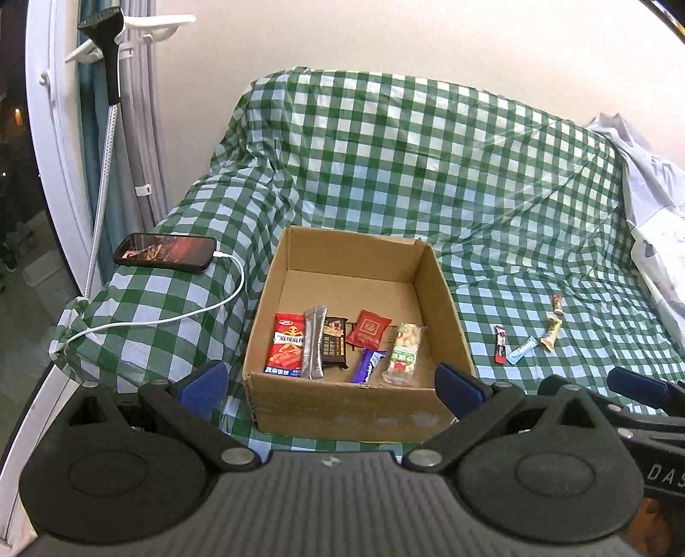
Query: Work out how far the small red pouch at (369,329) is from the camera's viewpoint. Answer in m. Roughly is fine. Answer in JSON.
Result: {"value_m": 0.53}
Query: Is the separation between the nut bar at (404,354) and the camera under 0.2 m? Answer in JSON.
Result: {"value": false}
Query: How far does the camera sit from the phone at (165,253) (m)? Roughly is fine. Answer in JSON.
Result: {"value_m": 0.42}
Query: what is distance of the red packet at (285,348) to the camera
Answer in m. Roughly is fine. Answer in JSON.
Result: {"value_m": 0.47}
Query: what depth is point (479,42) at
Answer in m. Roughly is fine. Answer in JSON.
Result: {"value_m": 0.67}
Query: Which is closer to the camera if you compare point (525,198) and the open cardboard box at (446,300)? Answer in JSON.
Result: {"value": "open cardboard box at (446,300)"}
Query: Distance of the silver stick at (314,343) from the lens (m)? Roughly is fine. Answer in JSON.
Result: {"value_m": 0.47}
Query: Which is the more distant of point (339,233) and the purple bar at (369,364)? Answer in JSON.
Result: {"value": "point (339,233)"}
